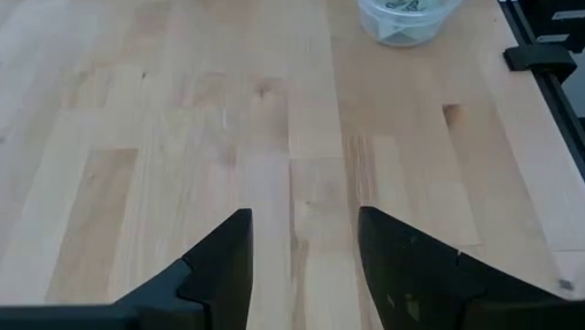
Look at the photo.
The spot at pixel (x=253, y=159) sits 329 mm from the camera.
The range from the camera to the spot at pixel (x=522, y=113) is 342 mm.
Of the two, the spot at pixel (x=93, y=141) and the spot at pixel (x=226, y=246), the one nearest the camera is the spot at pixel (x=226, y=246).
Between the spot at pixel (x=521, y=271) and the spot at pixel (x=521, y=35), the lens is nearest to the spot at pixel (x=521, y=271).
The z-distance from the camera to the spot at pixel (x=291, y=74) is 377 mm.
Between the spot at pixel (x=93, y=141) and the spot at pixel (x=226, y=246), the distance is 323 mm.
